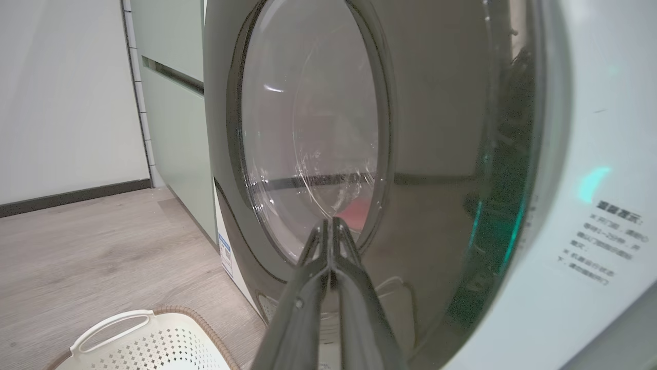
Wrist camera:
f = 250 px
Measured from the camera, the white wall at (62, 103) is 78 centimetres away.
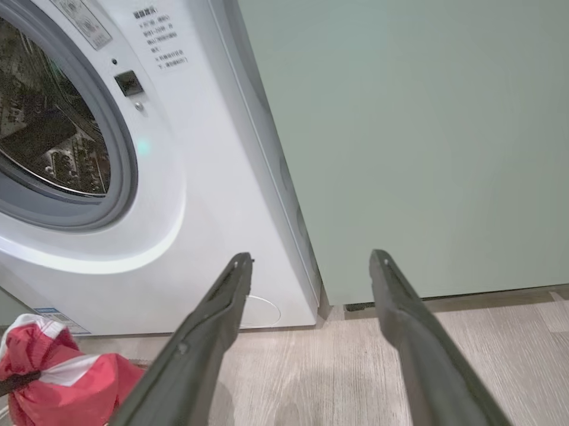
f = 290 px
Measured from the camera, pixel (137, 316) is 61 centimetres away.
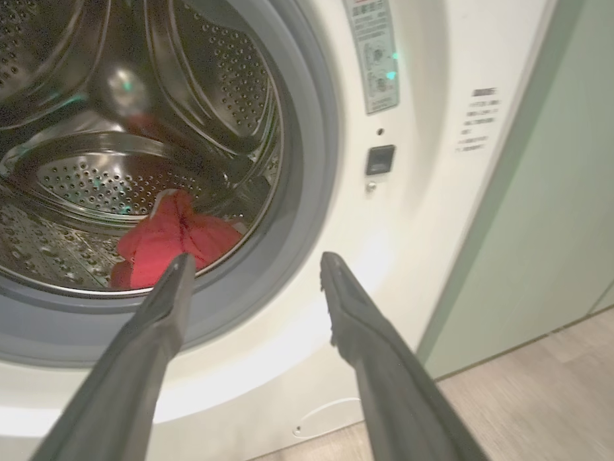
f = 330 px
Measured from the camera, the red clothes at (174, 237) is 43 centimetres away.
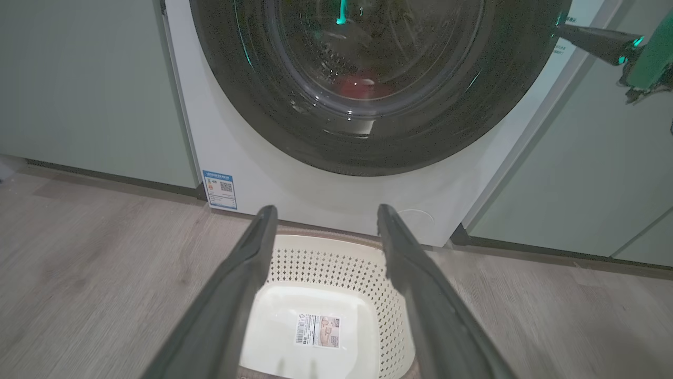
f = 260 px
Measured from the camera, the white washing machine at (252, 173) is 58 centimetres away.
